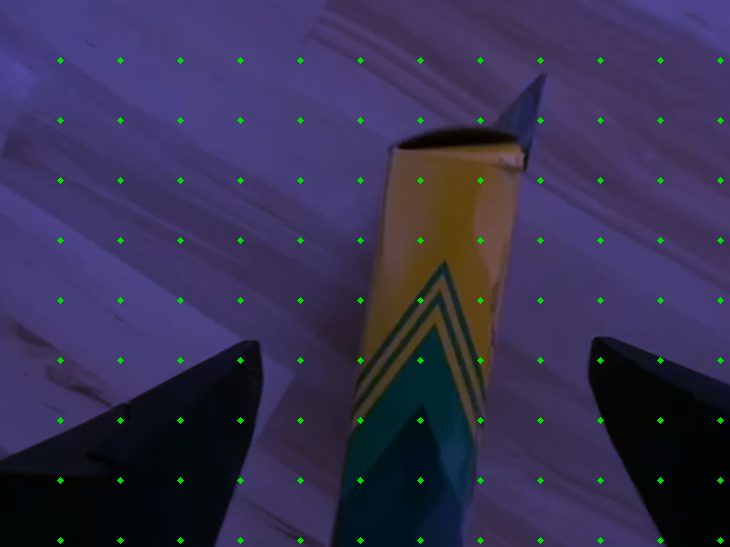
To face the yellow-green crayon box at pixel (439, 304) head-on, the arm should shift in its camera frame up.
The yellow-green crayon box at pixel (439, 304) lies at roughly 9 cm from the camera.
